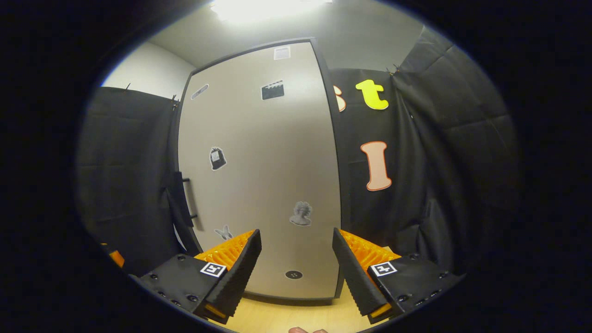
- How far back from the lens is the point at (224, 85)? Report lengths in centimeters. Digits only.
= 25.9
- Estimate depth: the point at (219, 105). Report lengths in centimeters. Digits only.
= 26.2
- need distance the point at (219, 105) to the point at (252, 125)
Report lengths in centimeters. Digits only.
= 11.0
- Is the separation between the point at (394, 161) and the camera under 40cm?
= No
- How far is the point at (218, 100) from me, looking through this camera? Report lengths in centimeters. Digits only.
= 26.2
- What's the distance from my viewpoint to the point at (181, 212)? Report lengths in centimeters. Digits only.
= 25.2
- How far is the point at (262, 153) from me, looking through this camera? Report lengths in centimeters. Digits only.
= 25.4
